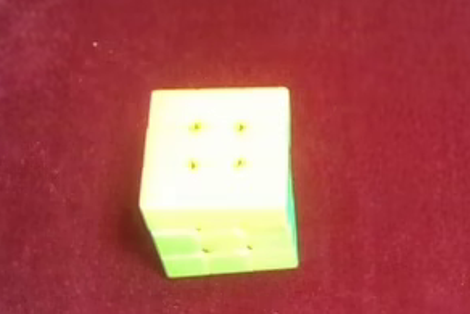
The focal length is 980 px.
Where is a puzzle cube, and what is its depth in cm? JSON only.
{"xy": [216, 192], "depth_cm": 36.0}
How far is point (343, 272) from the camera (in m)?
0.404
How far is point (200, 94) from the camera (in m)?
0.387
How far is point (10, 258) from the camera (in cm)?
41.8
